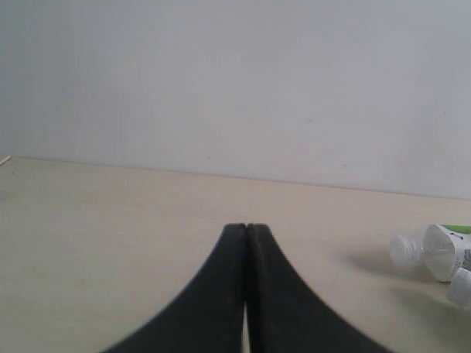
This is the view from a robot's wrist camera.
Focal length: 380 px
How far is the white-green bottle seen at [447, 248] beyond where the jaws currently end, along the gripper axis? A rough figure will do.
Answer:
31 centimeters
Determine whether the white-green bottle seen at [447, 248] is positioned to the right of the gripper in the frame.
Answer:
yep
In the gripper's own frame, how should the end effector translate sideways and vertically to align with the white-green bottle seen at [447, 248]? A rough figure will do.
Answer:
25 centimeters to the right, 21 centimeters down
